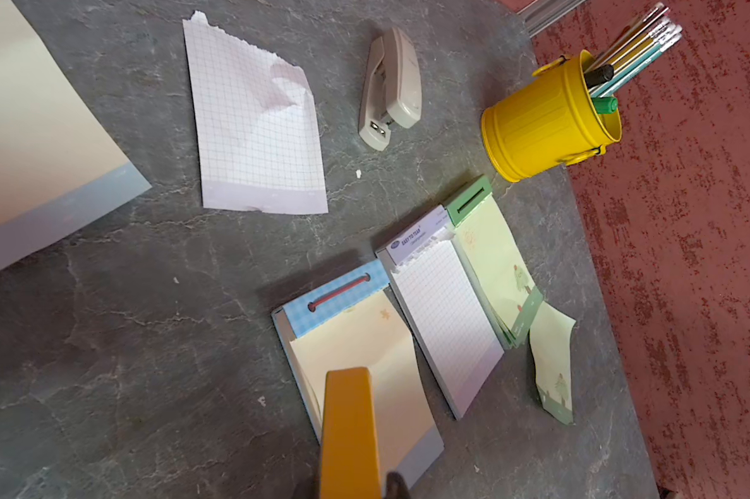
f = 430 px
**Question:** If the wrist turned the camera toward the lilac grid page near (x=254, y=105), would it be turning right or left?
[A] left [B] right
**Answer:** [A] left

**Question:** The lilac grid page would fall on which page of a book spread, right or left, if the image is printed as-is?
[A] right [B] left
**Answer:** [B] left

